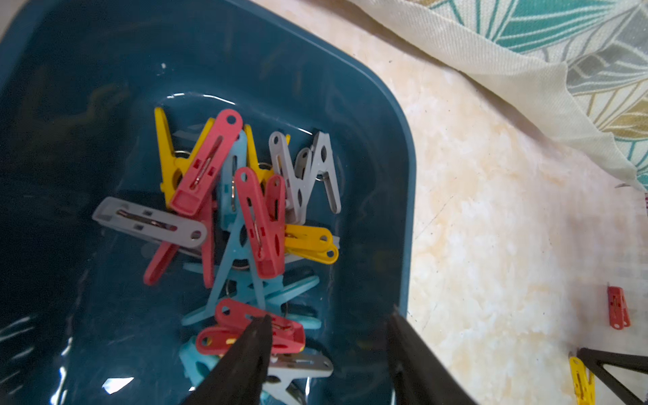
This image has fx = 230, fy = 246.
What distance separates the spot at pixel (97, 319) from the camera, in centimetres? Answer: 11.3 centimetres
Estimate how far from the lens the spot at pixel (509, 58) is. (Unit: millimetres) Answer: 166 millimetres
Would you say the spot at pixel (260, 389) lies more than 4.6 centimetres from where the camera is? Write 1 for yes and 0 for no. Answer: 1
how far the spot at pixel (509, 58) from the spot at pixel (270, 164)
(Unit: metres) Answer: 0.188 metres
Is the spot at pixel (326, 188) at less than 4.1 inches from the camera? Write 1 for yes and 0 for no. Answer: 0
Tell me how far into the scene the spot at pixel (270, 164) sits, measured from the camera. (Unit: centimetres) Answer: 15.7 centimetres
